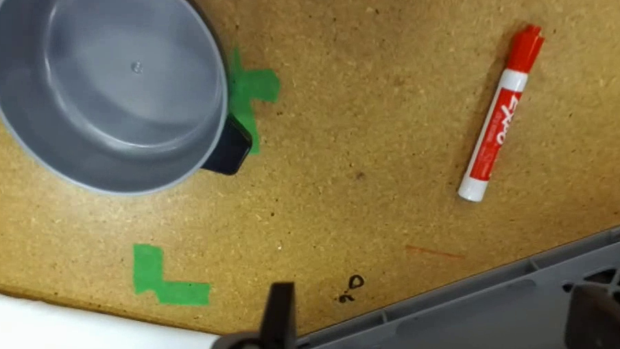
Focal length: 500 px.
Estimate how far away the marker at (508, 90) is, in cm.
32.5
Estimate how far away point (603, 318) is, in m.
0.140
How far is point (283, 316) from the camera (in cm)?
13.3
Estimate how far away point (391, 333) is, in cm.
42.1
